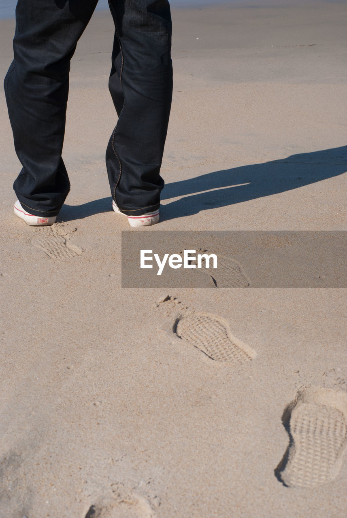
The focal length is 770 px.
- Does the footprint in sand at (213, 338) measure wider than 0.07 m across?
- Yes.
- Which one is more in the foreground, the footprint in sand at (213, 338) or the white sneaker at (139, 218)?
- The footprint in sand.
